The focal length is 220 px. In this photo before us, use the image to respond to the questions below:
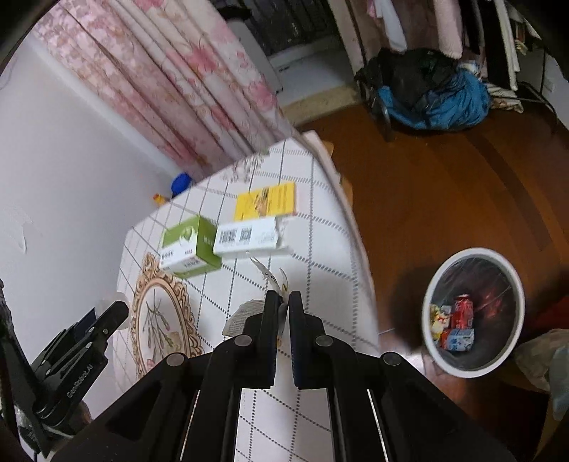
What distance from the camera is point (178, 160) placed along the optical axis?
88.4 centimetres

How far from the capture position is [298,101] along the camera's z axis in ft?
4.000

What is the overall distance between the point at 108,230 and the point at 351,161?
1.064m

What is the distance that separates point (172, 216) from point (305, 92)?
1.313 m

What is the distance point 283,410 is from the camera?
203mm

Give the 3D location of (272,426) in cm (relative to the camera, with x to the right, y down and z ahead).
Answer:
(-1.2, 22.5, 19.8)

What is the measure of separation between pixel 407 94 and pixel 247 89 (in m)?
0.641

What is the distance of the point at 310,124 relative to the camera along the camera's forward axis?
1.060m

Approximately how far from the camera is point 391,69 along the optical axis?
2.004 feet

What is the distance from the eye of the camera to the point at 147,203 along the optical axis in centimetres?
97.1

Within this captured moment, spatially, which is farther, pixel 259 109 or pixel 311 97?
pixel 311 97

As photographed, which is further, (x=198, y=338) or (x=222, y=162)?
(x=222, y=162)

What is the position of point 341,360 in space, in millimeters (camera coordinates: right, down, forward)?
(20, 40, 65)

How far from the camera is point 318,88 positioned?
1.214m

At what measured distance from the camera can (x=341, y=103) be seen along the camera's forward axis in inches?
41.05

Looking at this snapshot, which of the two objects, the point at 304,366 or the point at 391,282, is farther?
the point at 391,282

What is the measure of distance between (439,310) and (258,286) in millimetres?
470

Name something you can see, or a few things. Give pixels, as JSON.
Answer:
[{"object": "crumpled yellow-and-white paper wrapper", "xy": [275, 284]}, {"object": "white round bin", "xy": [435, 341]}]
